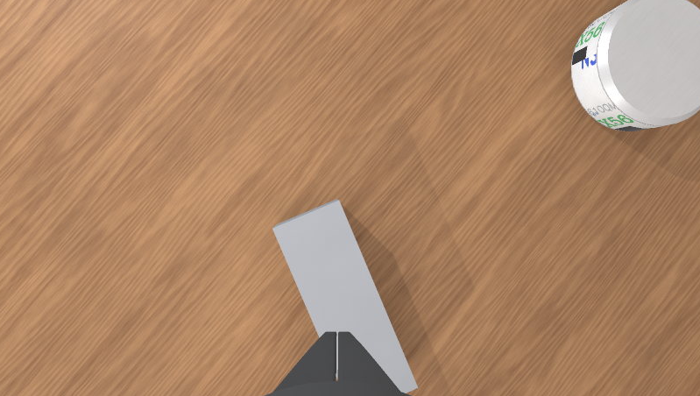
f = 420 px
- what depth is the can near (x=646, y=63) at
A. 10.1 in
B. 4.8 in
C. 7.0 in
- A
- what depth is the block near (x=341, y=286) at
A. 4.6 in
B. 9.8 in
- B
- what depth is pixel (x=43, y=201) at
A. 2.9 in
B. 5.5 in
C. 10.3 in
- C
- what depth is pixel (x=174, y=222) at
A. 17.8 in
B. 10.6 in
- B
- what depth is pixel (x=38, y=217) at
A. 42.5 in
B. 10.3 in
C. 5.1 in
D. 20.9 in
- B
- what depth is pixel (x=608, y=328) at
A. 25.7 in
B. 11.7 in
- B
